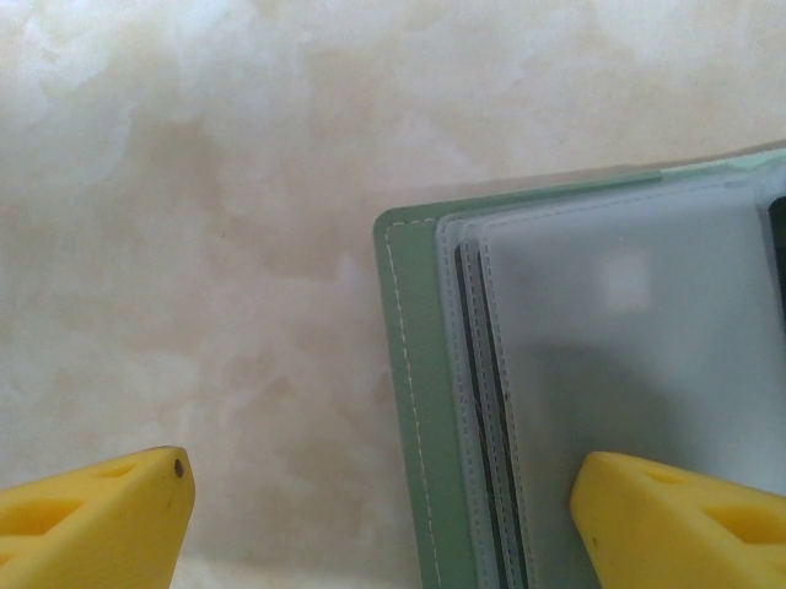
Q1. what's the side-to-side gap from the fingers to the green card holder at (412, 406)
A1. 0.5 cm to the right

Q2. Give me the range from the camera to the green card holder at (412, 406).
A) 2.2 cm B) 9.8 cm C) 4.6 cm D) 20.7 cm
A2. B)

